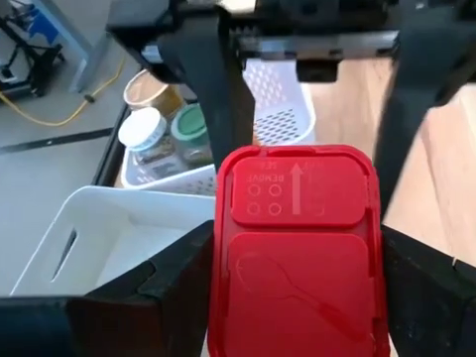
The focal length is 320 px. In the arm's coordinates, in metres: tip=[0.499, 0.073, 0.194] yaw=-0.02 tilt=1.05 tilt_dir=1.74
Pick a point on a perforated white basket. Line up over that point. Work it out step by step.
Perforated white basket: at (281, 99)
Spot straight below the gripper: (293, 237)
Gap right in the image: about -0.037 m
Gap up in the image: about 0.268 m
Image right, in the arm's axes = (cos(yaw), sin(yaw)) = (cos(-0.02), sin(-0.02)) = (1.000, -0.020)
Image up, in the arm's axes = (-sin(yaw), cos(yaw)) = (0.020, 1.000)
Move = gap right * image right + gap up * image up = -0.037 * (1.000, -0.020) + 0.268 * (0.020, 1.000) = (-0.032, 0.269) m
New position = tip + move = (0.499, 0.073) + (-0.032, 0.269) = (0.467, 0.342) m
Distance to move = sqrt((-0.032)^2 + 0.269^2) = 0.271 m
Lined up to begin with (within 0.02 m)? 0.271 >= 0.02, so no
